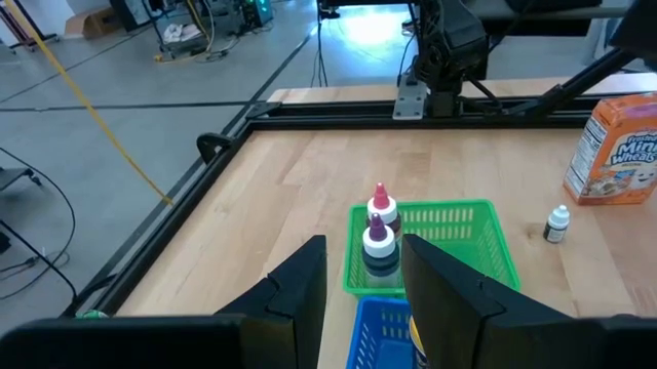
How would the fingertips need to move, in inches along the camera axes x right, y down, z forward, to reach the orange packet? Give x, y, z.
(11.0, -2.5, 8.9)
